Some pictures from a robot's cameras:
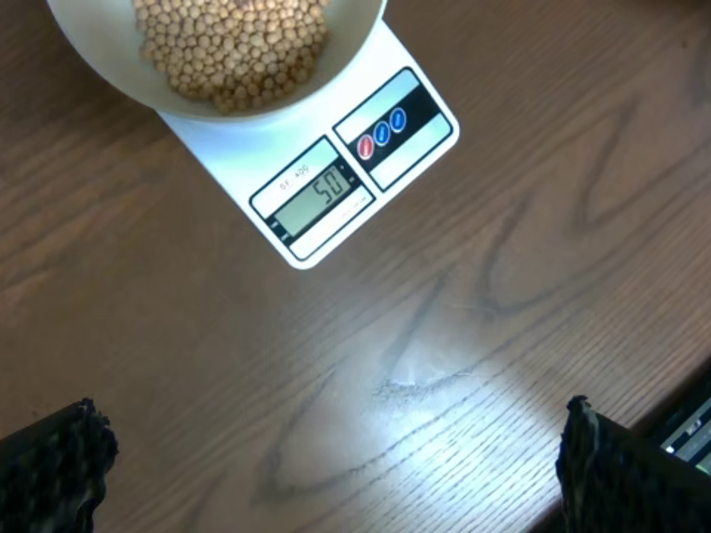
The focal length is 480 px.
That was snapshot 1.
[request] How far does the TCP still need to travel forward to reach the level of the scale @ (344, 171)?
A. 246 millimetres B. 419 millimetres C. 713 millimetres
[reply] A. 246 millimetres
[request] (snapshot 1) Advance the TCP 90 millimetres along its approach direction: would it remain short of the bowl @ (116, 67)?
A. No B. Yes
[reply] B. Yes
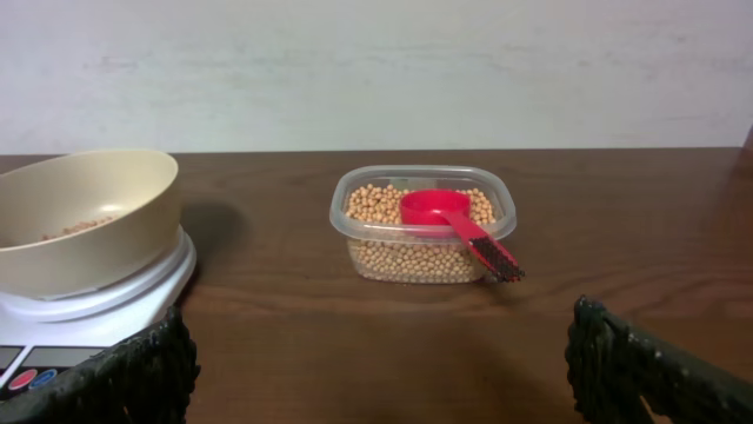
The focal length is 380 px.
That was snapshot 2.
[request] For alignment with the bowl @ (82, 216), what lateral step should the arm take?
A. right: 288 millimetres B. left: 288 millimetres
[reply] B. left: 288 millimetres
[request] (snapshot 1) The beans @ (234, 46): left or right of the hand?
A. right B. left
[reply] B. left
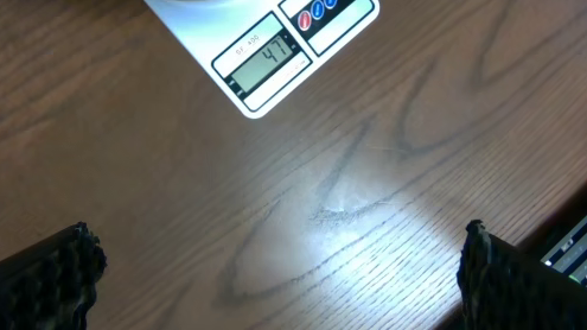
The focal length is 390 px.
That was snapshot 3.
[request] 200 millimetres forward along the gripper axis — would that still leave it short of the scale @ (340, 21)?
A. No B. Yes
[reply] B. Yes
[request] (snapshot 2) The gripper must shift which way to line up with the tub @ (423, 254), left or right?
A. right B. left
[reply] A. right
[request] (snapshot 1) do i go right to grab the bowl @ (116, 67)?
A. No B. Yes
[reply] A. No
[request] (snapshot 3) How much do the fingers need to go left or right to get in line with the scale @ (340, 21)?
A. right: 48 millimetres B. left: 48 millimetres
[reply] A. right: 48 millimetres
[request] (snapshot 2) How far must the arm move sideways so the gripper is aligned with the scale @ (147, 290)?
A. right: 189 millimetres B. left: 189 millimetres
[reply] B. left: 189 millimetres
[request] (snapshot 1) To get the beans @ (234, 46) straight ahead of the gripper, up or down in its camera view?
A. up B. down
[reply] A. up
